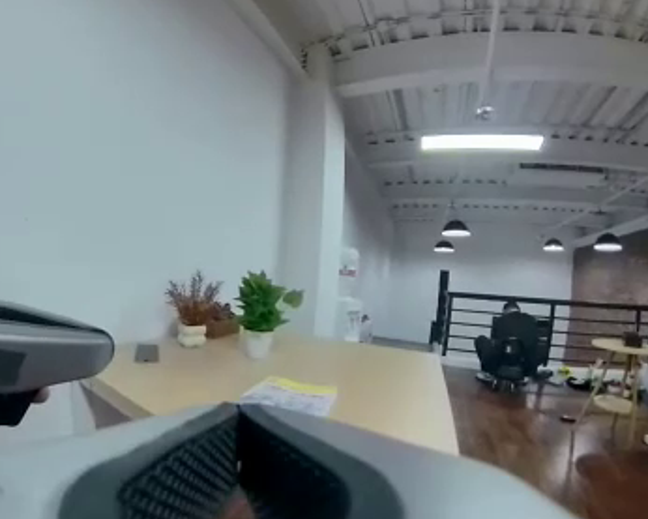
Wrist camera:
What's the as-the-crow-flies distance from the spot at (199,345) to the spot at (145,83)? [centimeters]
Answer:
103.4 cm
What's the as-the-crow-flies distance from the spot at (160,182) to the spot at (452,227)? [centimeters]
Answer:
500.0 cm
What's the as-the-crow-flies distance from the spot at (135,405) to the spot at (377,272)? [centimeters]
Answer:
519.1 cm
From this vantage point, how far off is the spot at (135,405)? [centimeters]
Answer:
44.5 cm
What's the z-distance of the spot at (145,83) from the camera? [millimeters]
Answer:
827 mm
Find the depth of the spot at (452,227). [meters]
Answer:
5.015 m
